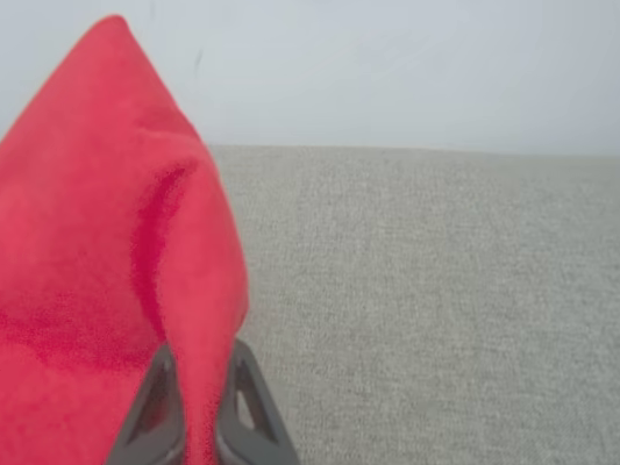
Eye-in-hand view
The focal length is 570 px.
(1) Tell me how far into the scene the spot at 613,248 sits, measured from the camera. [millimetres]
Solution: Approximately 262 mm
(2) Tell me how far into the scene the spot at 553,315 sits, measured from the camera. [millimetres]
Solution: Approximately 223 mm
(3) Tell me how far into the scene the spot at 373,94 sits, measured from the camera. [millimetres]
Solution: Approximately 481 mm
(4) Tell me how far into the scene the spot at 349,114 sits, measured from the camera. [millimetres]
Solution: Approximately 490 mm
